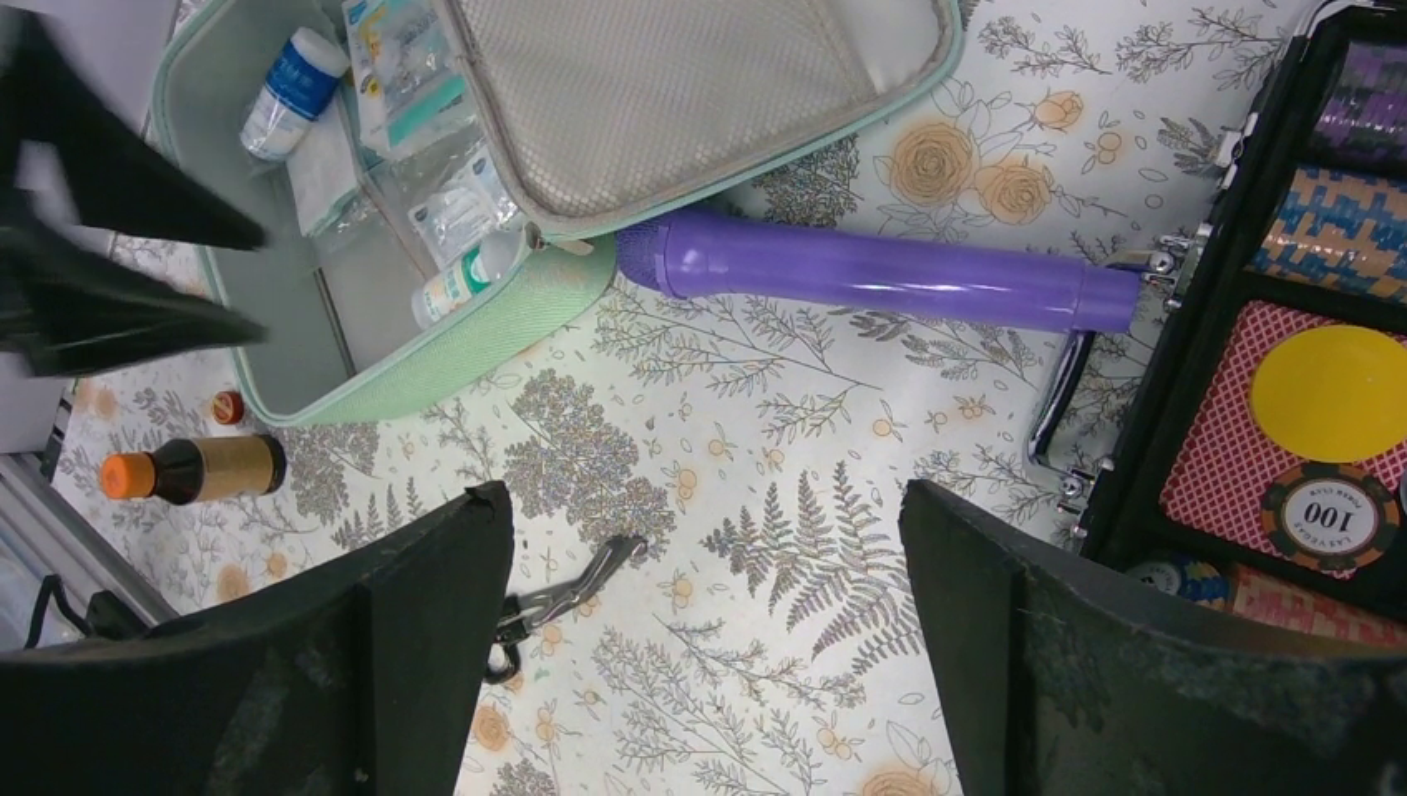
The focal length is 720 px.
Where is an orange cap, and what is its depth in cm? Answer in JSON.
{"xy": [130, 468], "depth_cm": 43.4}
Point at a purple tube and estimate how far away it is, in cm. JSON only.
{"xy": [720, 256], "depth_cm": 33.6}
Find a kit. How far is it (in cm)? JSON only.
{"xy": [1248, 476], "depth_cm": 27.1}
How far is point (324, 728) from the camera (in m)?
0.08
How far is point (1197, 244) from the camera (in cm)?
26.6
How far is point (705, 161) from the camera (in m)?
0.32
